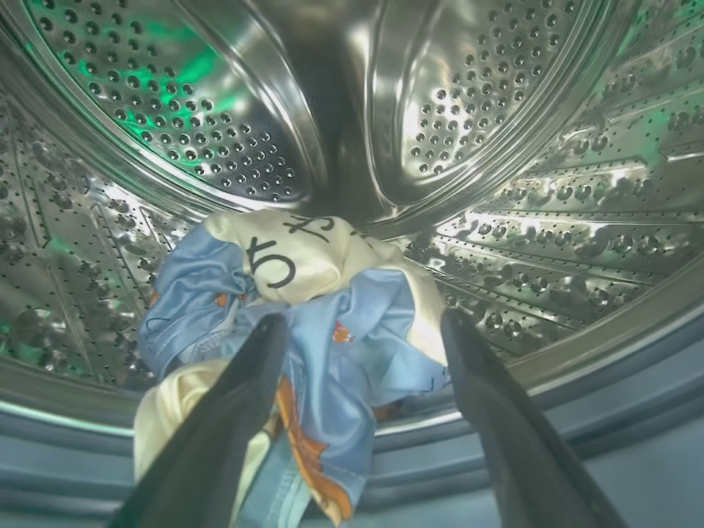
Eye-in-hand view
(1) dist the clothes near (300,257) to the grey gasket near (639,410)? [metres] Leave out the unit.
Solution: 0.158
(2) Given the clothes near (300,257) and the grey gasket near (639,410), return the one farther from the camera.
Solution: clothes
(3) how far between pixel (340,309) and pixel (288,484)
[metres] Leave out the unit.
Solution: 0.071
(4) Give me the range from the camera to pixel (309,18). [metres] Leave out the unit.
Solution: 0.290
